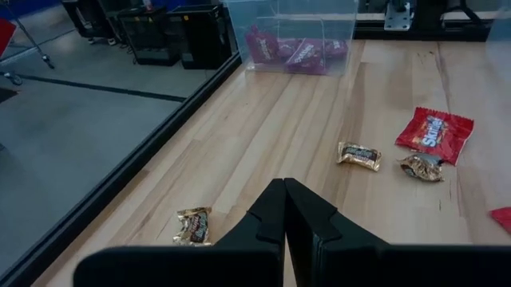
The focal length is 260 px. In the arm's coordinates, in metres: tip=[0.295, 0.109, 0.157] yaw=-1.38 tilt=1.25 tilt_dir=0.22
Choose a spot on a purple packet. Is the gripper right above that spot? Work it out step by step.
Purple packet: pixel (261, 41)
Going straight down, the gripper lands: below the picture
Error right in the picture ≈ -0.008 m
Error up in the picture ≈ 0.439 m
Picture right, in the arm's axes = (cos(yaw), sin(yaw)) = (cos(-1.38), sin(-1.38)) = (0.190, -0.982)
Picture up, in the arm's axes = (-sin(yaw), cos(yaw)) = (0.982, 0.190)
Move = error right · picture right + error up · picture up = -0.008 · (0.190, -0.982) + 0.439 · (0.982, 0.190) = (0.430, 0.091) m
New position = tip + move = (0.295, 0.109) + (0.430, 0.091) = (0.725, 0.200) m
Distance to move = √(0.430² + 0.091²) = 0.440 m
Lined up (within 0.02 m)? 0.440 ≥ 0.02, so no
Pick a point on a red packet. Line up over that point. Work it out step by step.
Red packet: pixel (437, 131)
Going straight down, the gripper lands: below the picture
Error right in the picture ≈ 0.209 m
Error up in the picture ≈ 0.194 m
Picture right, in the arm's axes = (cos(yaw), sin(yaw)) = (cos(-1.38), sin(-1.38)) = (0.190, -0.982)
Picture up, in the arm's axes = (-sin(yaw), cos(yaw)) = (0.982, 0.190)
Move = error right · picture right + error up · picture up = 0.209 · (0.190, -0.982) + 0.194 · (0.982, 0.190) = (0.230, -0.168) m
New position = tip + move = (0.295, 0.109) + (0.230, -0.168) = (0.525, -0.059) m
Distance to move = √(0.230² + (-0.168)²) = 0.285 m
Already lined up (within 0.02 m)? 0.285 ≥ 0.02, so no
